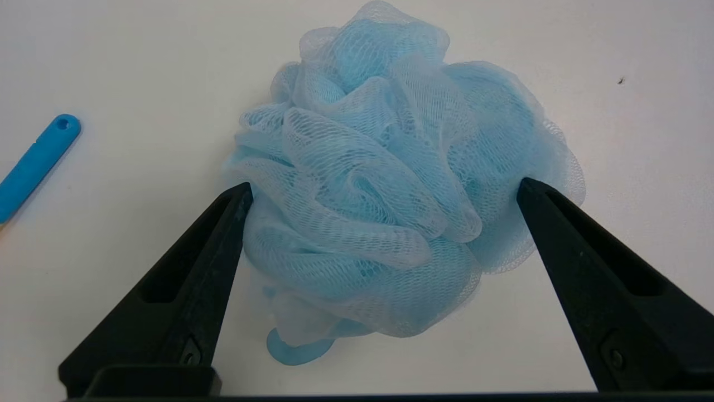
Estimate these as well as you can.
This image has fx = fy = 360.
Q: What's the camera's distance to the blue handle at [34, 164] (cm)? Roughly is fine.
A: 21 centimeters
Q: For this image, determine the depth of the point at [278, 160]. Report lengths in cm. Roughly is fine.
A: 12 centimeters
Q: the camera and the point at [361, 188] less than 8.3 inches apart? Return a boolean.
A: True
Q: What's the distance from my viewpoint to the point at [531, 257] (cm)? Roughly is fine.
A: 21 centimeters
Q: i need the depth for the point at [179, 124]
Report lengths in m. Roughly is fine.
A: 0.21 meters
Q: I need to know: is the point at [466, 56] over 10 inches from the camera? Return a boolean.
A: False
